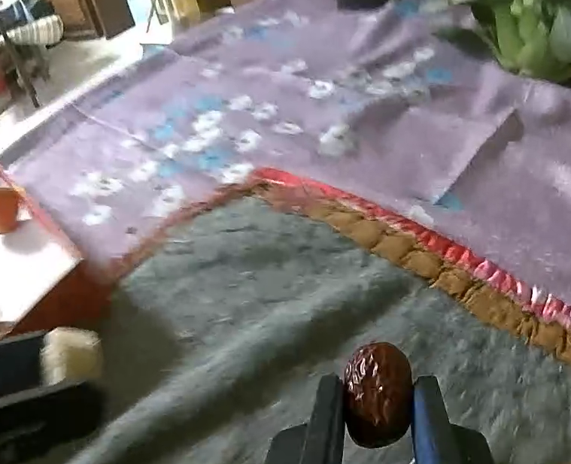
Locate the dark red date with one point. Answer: x=378, y=392
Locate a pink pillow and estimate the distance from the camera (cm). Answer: not in the image
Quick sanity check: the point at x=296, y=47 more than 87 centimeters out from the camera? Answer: no
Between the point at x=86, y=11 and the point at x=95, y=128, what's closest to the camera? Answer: the point at x=95, y=128
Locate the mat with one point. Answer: x=252, y=282
